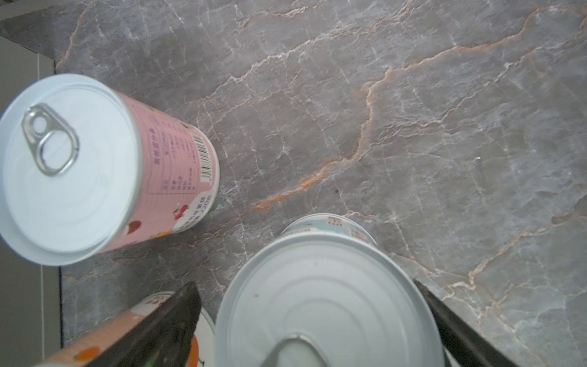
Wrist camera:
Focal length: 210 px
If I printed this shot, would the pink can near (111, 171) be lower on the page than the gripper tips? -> No.
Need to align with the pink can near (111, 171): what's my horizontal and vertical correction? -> Shift 7.7 cm to the left and 5.1 cm up.
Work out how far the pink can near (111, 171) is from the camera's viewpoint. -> Estimated at 8.5 cm.
